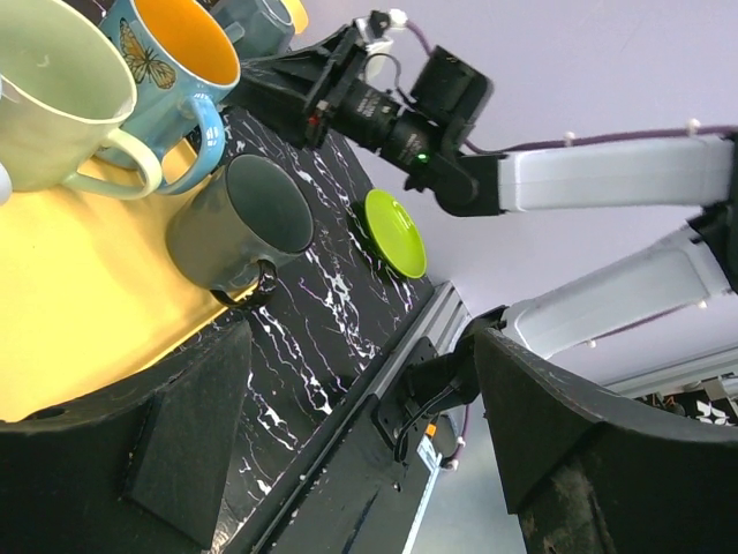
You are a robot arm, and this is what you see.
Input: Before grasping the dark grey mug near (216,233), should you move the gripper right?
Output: no
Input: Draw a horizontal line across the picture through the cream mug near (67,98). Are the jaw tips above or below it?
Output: below
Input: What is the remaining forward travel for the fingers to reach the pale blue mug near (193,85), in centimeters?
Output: approximately 20.7 cm
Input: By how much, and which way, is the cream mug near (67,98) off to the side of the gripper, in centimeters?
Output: left 20.1 cm
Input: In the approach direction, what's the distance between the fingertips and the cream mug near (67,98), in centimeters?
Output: approximately 20.1 cm
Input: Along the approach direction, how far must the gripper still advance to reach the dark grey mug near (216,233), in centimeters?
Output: approximately 15.3 cm
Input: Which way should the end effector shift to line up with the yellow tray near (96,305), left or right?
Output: left
